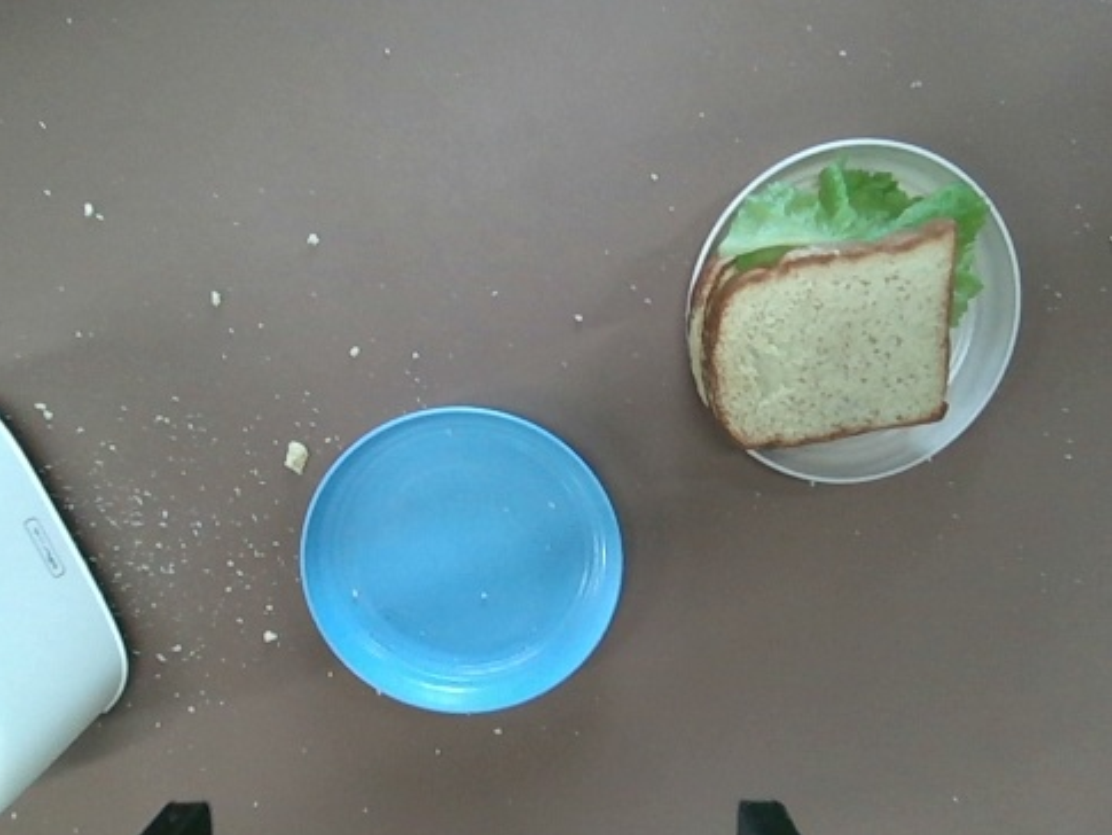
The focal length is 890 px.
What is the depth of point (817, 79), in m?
0.51
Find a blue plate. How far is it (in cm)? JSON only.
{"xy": [459, 558], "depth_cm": 56.5}
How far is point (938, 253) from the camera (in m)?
0.47
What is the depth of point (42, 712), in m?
0.47
